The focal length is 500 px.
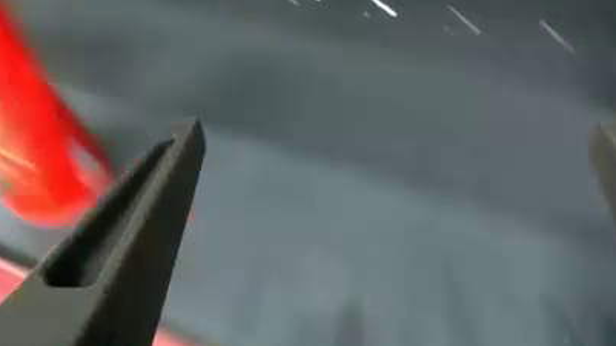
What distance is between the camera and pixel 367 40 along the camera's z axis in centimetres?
45.1

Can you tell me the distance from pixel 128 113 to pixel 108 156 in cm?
4.9

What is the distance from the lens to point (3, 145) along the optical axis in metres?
0.298

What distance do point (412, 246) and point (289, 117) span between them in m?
0.154

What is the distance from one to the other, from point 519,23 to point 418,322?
0.807ft

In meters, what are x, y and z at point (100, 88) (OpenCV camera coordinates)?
(-0.177, -0.074, 0.454)

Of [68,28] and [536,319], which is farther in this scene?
[68,28]

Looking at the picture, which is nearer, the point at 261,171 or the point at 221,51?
the point at 261,171

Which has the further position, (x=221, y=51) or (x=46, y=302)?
(x=221, y=51)

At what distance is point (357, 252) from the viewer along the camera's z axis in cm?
31.2

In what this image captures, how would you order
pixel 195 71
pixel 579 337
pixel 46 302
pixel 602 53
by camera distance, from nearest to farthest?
pixel 46 302 → pixel 579 337 → pixel 602 53 → pixel 195 71

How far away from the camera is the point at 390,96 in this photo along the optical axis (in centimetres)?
41.2

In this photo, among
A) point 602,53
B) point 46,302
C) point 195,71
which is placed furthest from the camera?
point 195,71

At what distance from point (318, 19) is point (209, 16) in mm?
123

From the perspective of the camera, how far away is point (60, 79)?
1.543 ft

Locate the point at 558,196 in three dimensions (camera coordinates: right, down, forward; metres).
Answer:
(0.170, 0.016, 0.325)

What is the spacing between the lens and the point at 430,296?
0.939 feet

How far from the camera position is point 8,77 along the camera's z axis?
27.9 cm

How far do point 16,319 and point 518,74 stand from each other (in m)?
0.401

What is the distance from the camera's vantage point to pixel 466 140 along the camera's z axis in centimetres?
36.9

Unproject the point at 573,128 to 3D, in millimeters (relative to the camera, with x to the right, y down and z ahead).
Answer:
(206, -34, 366)

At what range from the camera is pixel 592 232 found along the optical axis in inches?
11.86

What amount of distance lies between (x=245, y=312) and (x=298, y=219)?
0.071 meters
